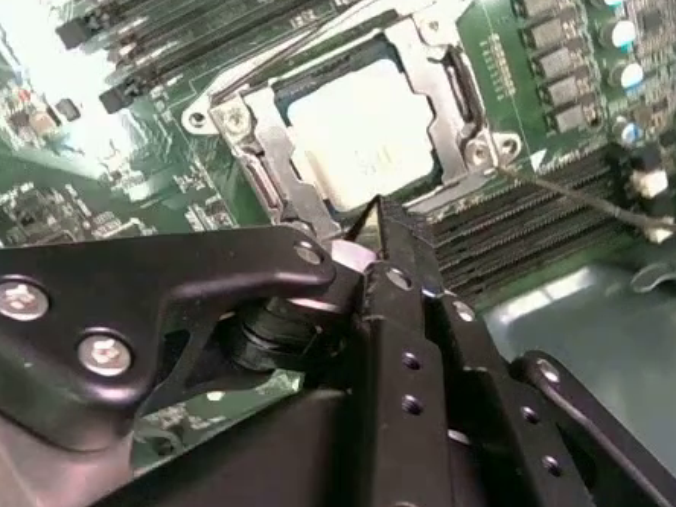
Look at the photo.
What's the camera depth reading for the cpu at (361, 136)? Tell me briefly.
I'd estimate 20.5 cm.
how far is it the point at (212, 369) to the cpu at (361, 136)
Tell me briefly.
Best guess: 11.7 cm.
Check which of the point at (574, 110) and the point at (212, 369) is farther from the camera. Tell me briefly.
I'd go with the point at (574, 110).
